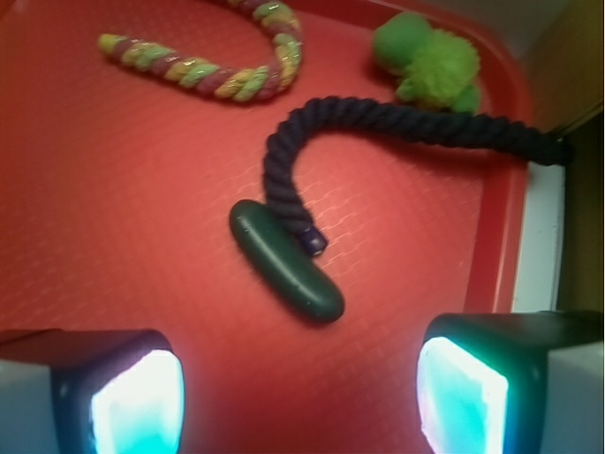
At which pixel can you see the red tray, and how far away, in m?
[113, 217], 0.170 m

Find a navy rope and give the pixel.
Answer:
[379, 123]

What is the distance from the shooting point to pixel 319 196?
0.579 ft

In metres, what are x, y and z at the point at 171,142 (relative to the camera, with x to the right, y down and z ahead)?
(-0.067, -0.052, 0.179)

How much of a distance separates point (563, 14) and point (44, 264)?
0.33m

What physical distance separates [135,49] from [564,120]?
0.801 feet

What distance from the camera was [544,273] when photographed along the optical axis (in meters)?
0.17

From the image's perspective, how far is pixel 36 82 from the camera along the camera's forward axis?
0.611 feet

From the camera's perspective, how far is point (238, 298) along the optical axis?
16.4cm

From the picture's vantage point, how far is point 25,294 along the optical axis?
161mm

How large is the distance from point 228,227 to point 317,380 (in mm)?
93

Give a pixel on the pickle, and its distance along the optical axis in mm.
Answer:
[286,260], 151 mm

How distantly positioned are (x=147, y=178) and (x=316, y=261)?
106 millimetres

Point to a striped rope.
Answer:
(213,78)

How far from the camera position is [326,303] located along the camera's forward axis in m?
0.15

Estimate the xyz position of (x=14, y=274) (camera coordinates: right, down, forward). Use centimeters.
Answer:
(-15.3, 2.4, 16.2)

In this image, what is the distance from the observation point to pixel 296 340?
0.16m

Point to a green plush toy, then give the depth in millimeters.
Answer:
(429,61), 164 millimeters

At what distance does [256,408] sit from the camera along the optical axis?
15.4cm
